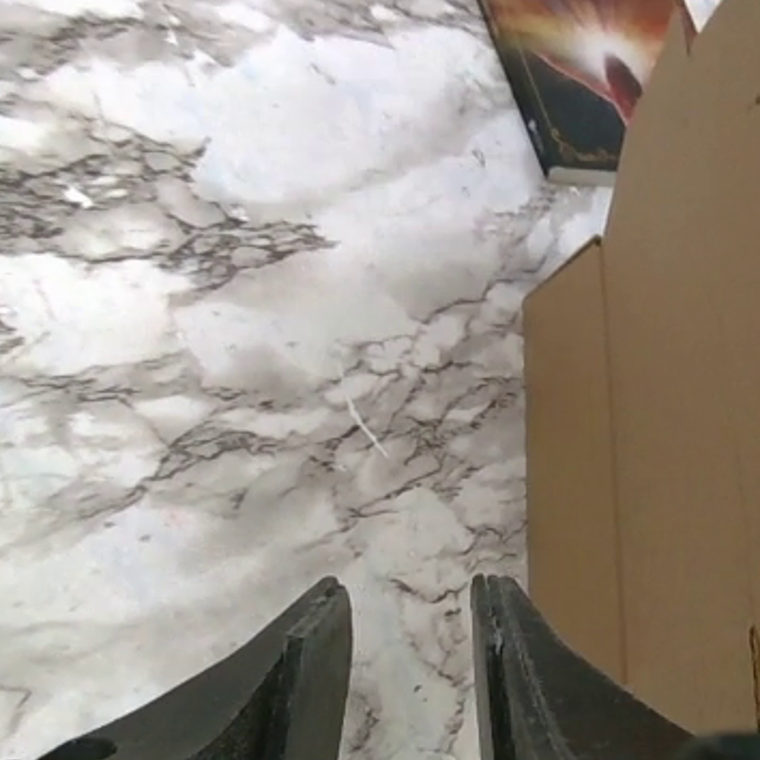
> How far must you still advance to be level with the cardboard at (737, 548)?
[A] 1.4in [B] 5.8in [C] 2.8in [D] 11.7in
[A] 1.4in
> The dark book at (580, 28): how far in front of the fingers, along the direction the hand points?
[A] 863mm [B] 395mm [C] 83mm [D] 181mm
[B] 395mm
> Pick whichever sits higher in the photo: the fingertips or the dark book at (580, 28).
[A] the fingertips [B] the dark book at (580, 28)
[B] the dark book at (580, 28)
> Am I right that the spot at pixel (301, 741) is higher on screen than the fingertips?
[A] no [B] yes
[A] no
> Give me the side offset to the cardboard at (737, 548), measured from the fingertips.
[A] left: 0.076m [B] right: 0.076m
[B] right: 0.076m
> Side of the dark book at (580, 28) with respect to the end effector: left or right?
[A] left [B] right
[B] right
